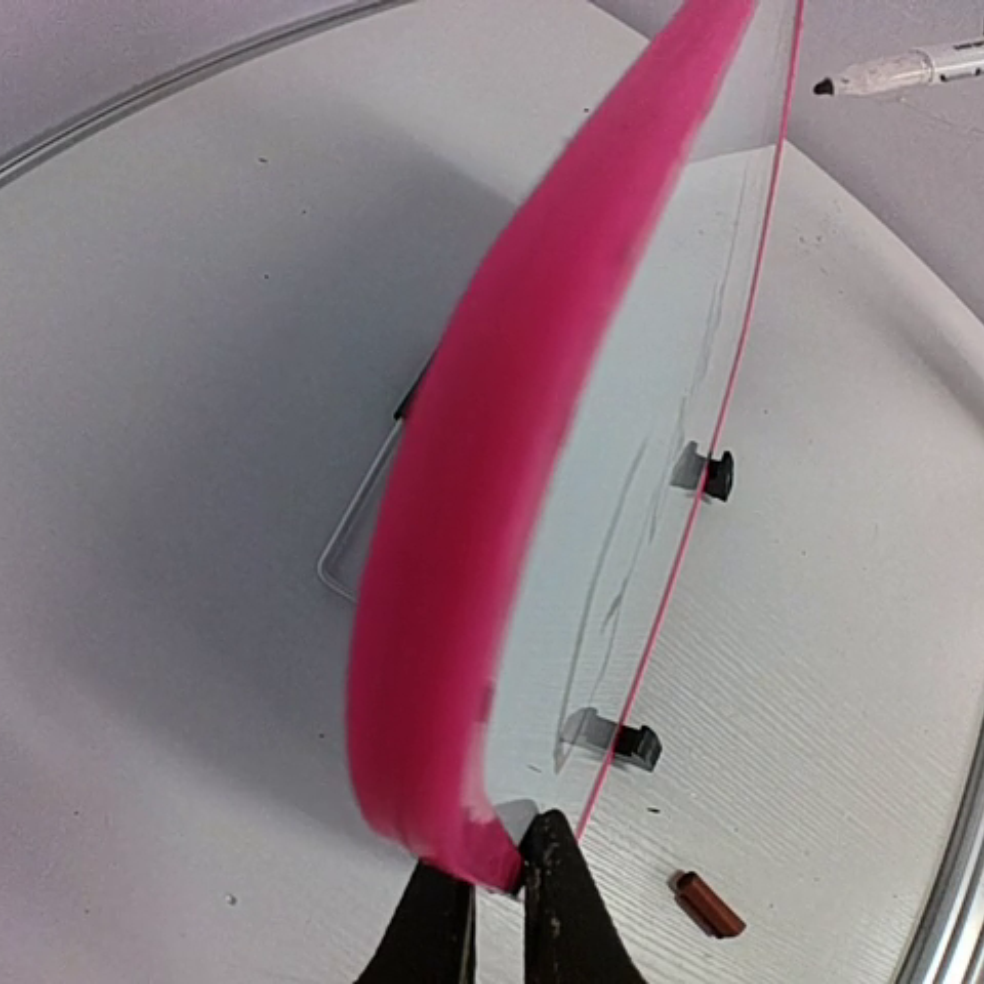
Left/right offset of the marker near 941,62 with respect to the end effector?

Right 10.5 centimetres.

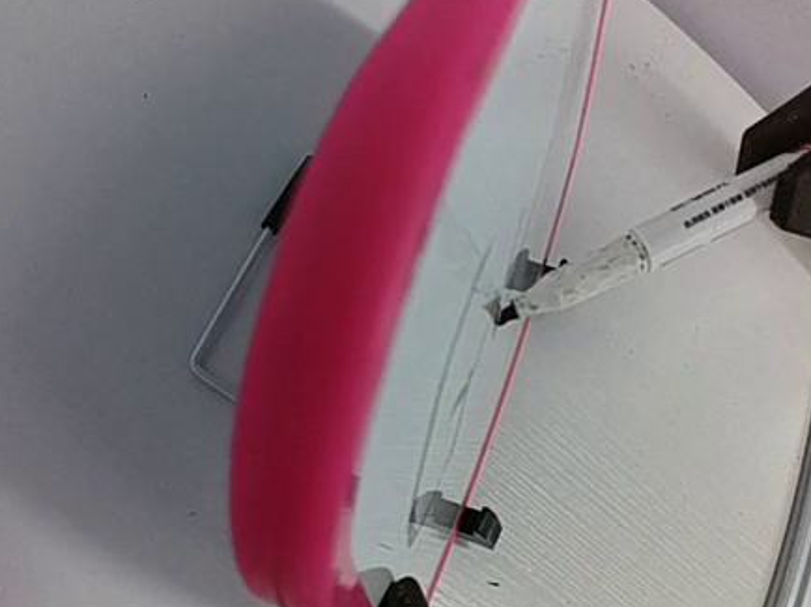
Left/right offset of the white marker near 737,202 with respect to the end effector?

Right 7.8 centimetres.

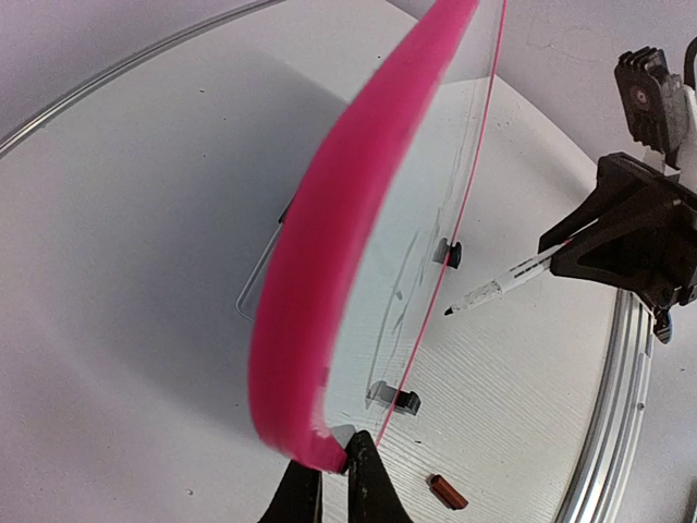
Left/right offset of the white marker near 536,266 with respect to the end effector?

Right 10.8 centimetres.

